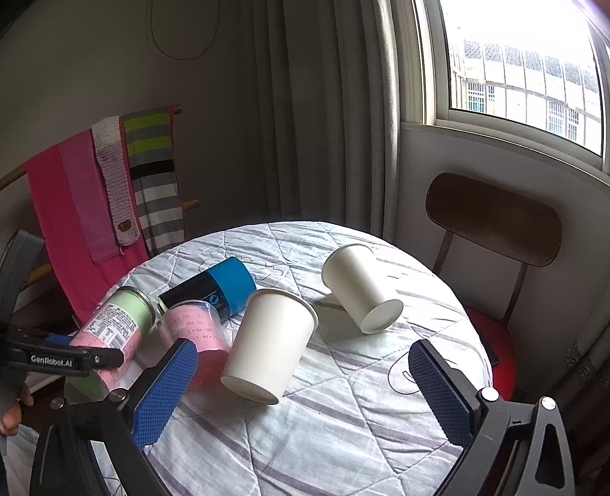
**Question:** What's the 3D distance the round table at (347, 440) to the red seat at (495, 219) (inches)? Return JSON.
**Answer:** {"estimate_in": 27.1}

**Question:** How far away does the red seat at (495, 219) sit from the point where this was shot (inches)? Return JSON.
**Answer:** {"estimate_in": 22.1}

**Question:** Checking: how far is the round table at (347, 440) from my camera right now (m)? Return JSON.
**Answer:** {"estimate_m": 0.155}

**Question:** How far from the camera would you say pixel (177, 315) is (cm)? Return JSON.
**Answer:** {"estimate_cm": 22.0}

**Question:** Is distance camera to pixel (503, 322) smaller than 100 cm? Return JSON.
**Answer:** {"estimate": true}

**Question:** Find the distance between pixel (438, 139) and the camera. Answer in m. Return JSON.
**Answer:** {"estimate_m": 0.700}

